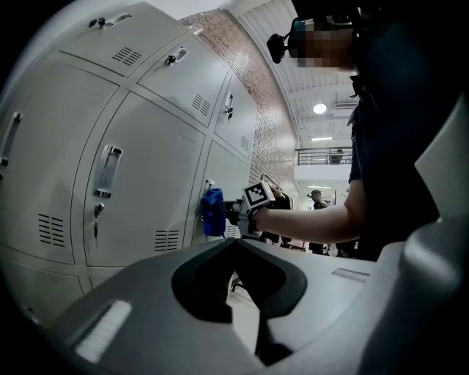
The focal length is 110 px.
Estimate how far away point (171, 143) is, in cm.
26.2
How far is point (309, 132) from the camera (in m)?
4.595
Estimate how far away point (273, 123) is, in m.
2.451
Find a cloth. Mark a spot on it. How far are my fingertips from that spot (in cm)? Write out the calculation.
Where the fingertips would meet: at (242, 237), depth ~ 11.0 cm
Cloth: at (213, 213), depth ~ 35.4 cm
Forward = object depth - fingertip depth = 35.4 - 11.0 = 24.4 cm
Right of the fingertips ~ -7.8 cm
Down from the fingertips ~ 3.6 cm
Total distance = sqrt(forward**2 + right**2 + down**2) = sqrt(24.4**2 + (-7.8)**2 + 3.6**2) = 25.9 cm
